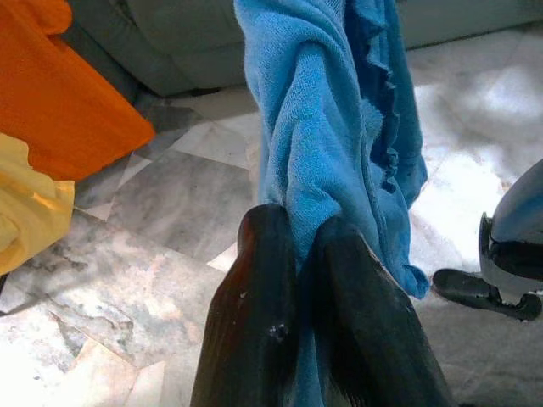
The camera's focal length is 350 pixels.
Question: How far is point <174, 230> from where the picture was taken, in mm?
Answer: 964

Question: Let me check the distance from point <174, 230> to point <323, 144>. Give it in mm.
Answer: 926

Question: At what distance from the camera does point <276, 139> appear, in mm?
Answer: 98

